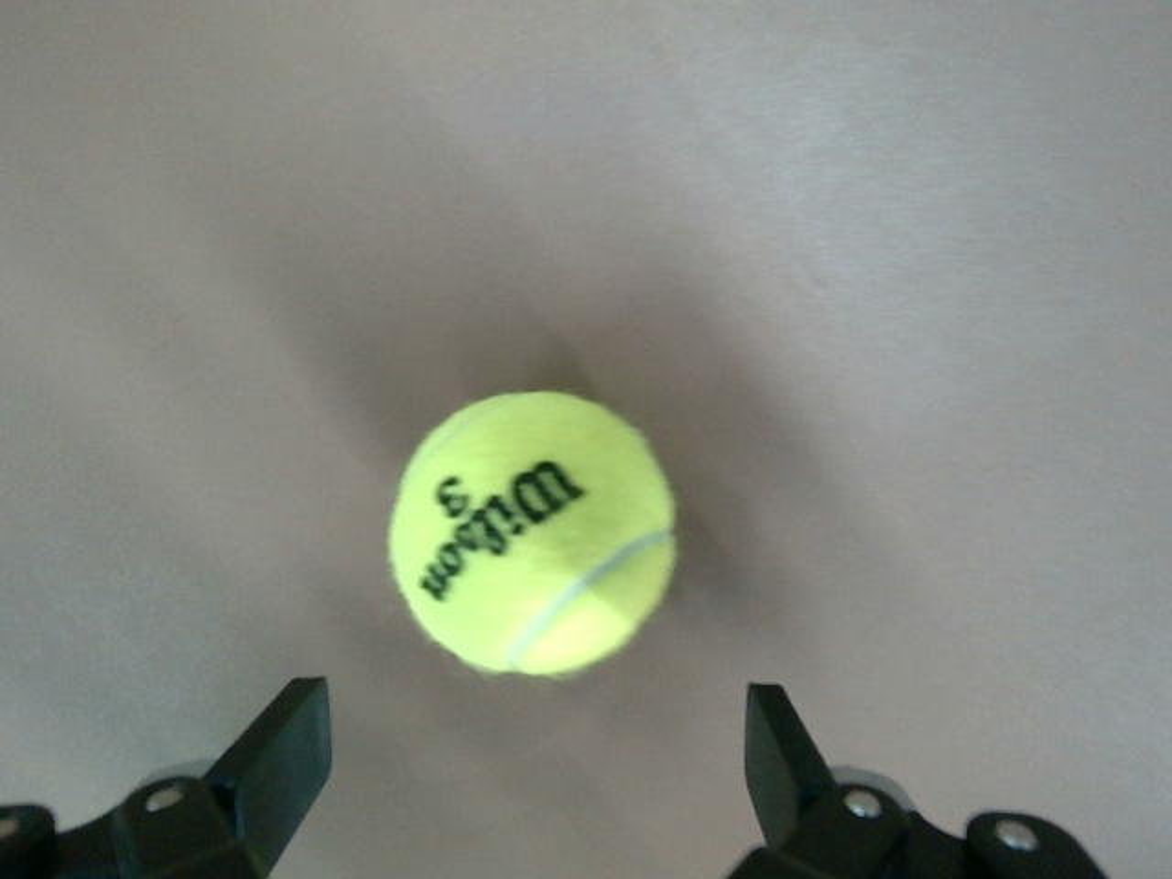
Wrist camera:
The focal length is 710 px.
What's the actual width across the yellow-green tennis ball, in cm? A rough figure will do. 6 centimetres
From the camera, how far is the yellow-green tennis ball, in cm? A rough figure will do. 14 centimetres
